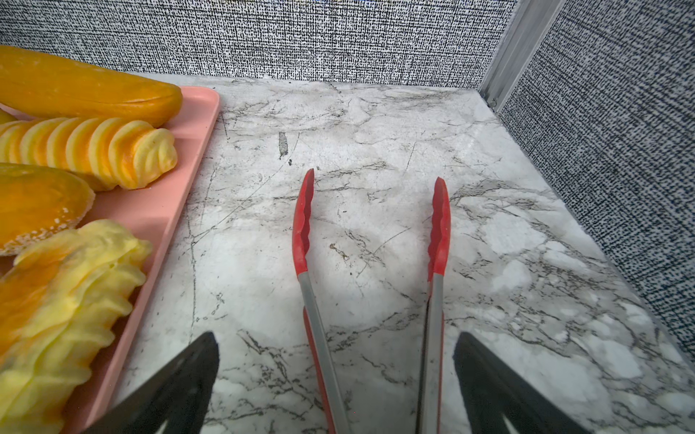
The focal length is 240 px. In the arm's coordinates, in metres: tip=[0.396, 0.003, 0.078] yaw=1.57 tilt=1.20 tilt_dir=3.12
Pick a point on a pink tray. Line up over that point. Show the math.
Pink tray: at (146, 210)
Where the gripper would land: (329, 373)
Error right in the picture ≈ -0.154 m
Error up in the picture ≈ 0.112 m
Picture right, in the arm's axes = (cos(yaw), sin(yaw)) = (cos(1.57), sin(1.57)) = (0.001, 1.000)
Picture up, in the arm's axes = (-sin(yaw), cos(yaw)) = (-1.000, 0.001)
Move = error right * picture right + error up * picture up = -0.154 * (0.001, 1.000) + 0.112 * (-1.000, 0.001) = (-0.112, -0.154) m
Goal = tip + move = (0.396, 0.003) + (-0.112, -0.154) = (0.284, -0.151) m
Distance to move = sqrt((-0.112)^2 + (-0.154)^2) = 0.190 m
Lined up before the move (within 0.02 m)? 0.190 >= 0.02, so no
